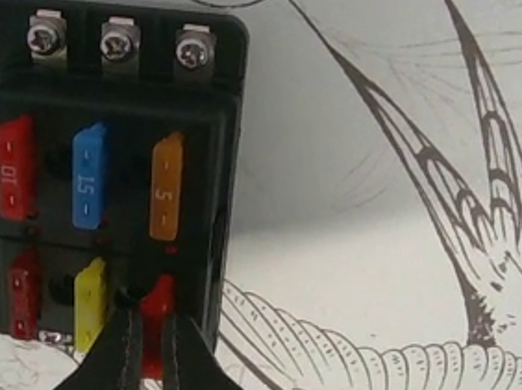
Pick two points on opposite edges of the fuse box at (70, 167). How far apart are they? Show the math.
Physical span ≈ 7.4 cm
Endpoints: (56, 342), (85, 3)
Span in pixels = √((85 - 56)² + (342 - 3)²) = 340 px
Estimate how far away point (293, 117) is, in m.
0.152
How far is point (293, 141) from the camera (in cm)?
15.5
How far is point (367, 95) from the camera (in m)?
0.147
